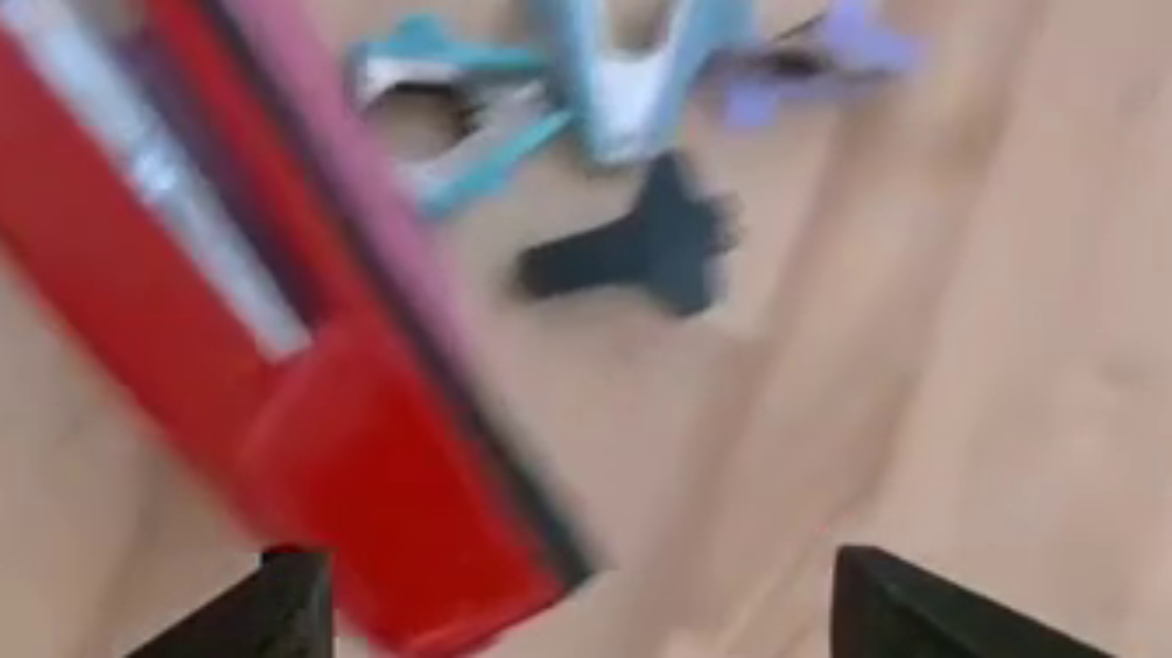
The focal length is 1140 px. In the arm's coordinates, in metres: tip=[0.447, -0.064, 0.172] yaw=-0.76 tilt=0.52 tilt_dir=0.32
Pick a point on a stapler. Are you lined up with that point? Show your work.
Stapler: pixel (334, 428)
Spot straight below the gripper: (412, 576)
Offset right in the image ≈ -0.014 m
Offset up in the image ≈ 0.025 m
Image right, in the arm's axes = (cos(yaw), sin(yaw)) = (cos(-0.76), sin(-0.76)) = (0.725, -0.689)
Image up, in the arm's axes = (-sin(yaw), cos(yaw)) = (0.689, 0.725)
Move = offset right * image right + offset up * image up = -0.014 * (0.725, -0.689) + 0.025 * (0.689, 0.725) = (0.007, 0.028) m
New position = tip + move = (0.447, -0.064) + (0.007, 0.028) = (0.454, -0.036) m
Length of the move = sqrt(0.007^2 + 0.028^2) = 0.029 m
Lined up (within 0.02 m)? 0.029 >= 0.02, so no
